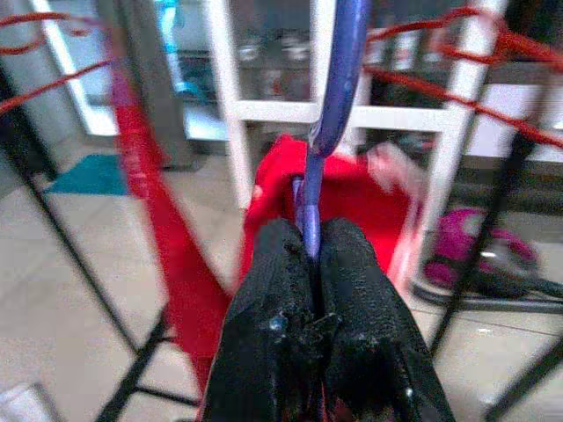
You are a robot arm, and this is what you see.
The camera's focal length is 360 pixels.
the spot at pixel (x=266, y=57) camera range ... 1007 mm
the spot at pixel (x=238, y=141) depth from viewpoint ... 1133 mm
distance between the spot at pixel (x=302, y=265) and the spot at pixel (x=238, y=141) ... 1092 mm
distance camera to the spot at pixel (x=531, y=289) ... 927 mm
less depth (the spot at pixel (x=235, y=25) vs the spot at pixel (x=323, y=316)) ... the spot at pixel (x=323, y=316)
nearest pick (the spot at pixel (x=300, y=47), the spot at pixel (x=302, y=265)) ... the spot at pixel (x=302, y=265)
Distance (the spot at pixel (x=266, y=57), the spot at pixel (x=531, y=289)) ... 947 mm
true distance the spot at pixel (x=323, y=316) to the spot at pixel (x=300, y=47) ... 1005 mm
